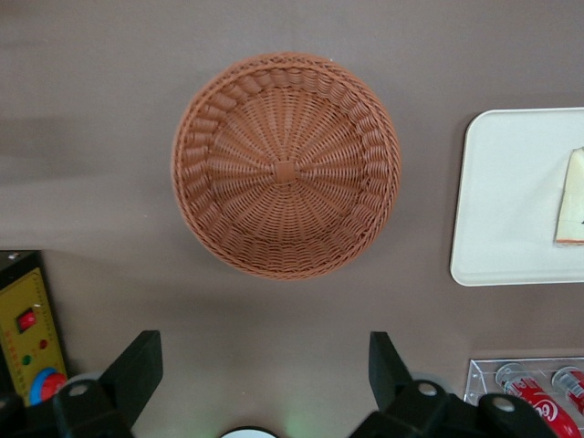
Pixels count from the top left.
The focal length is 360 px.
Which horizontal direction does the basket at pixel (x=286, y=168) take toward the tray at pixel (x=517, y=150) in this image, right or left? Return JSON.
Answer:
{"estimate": "right"}
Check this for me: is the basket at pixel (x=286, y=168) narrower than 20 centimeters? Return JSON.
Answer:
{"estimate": false}
